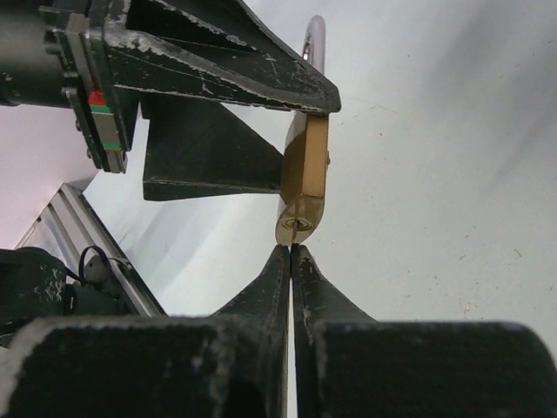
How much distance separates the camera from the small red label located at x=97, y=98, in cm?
13.2 cm, roughly.

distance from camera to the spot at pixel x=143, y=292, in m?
The depth is 0.445 m.

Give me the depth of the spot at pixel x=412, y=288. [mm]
It's roughly 289 mm from the lens.

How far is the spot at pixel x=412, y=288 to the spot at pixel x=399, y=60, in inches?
The distance is about 9.3 in.

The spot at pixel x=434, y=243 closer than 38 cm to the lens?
yes

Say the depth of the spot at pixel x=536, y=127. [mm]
About 286 mm from the camera.

